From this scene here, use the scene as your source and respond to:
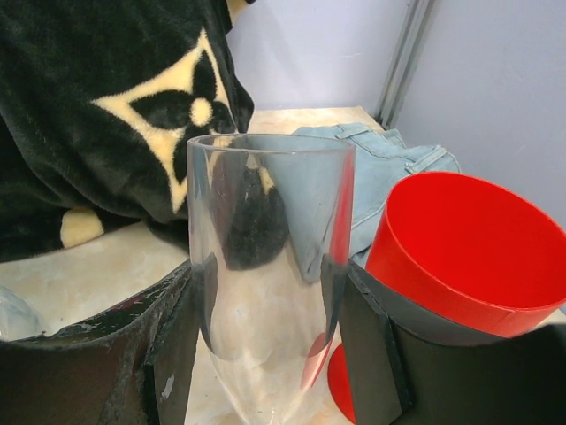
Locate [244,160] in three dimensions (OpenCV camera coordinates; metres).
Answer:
(-0.011, -0.015, 0.096)

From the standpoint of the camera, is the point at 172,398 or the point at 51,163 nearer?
the point at 172,398

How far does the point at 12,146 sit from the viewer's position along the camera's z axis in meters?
0.257

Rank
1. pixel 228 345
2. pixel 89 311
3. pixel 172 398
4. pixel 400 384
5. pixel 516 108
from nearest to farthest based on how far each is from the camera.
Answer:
pixel 400 384
pixel 172 398
pixel 228 345
pixel 89 311
pixel 516 108

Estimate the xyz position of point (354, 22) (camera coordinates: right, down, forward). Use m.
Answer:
(0.109, -0.295, 0.526)

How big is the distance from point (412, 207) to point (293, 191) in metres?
0.107

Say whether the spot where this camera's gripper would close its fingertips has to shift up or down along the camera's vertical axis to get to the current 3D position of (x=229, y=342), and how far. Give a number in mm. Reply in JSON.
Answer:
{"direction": "down", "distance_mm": 24}

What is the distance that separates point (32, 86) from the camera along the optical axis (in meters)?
0.242

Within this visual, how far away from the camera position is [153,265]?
1.041ft

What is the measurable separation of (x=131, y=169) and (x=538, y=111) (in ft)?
1.450

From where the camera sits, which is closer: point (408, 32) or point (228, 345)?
point (228, 345)

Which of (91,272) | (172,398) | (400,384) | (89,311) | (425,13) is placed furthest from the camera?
(425,13)

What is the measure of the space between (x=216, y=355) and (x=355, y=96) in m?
0.574

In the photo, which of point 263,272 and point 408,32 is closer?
point 263,272

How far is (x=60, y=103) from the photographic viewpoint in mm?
253

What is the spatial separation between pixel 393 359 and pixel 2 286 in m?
0.328

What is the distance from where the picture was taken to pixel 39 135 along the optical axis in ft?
0.822

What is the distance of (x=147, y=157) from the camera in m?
0.279

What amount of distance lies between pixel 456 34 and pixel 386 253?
47.9cm

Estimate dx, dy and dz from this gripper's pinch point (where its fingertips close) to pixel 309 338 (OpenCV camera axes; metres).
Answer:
(0.013, 0.023, -0.027)

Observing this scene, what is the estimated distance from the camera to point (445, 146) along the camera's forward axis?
54.0 centimetres

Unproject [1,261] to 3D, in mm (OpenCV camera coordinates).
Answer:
(-246, 40, 299)

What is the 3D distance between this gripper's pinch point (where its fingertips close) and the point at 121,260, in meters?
0.222

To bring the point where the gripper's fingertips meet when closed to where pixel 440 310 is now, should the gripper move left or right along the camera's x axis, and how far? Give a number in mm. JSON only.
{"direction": "right", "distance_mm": 64}

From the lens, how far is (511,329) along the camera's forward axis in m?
0.130

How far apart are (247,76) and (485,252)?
453 mm

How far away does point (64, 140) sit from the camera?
260 mm
